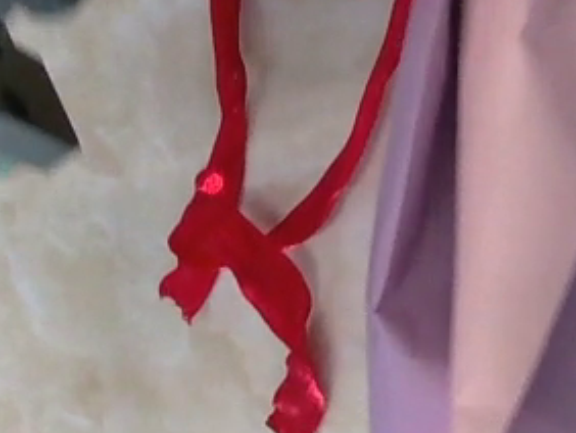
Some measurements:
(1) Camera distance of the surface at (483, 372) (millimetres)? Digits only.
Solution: 157
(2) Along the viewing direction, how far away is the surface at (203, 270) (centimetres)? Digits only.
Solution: 29.9
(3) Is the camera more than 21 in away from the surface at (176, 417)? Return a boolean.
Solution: False
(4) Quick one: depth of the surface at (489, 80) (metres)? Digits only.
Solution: 0.156
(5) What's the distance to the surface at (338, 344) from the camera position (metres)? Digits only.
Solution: 0.272
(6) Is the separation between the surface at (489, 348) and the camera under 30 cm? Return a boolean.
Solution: True
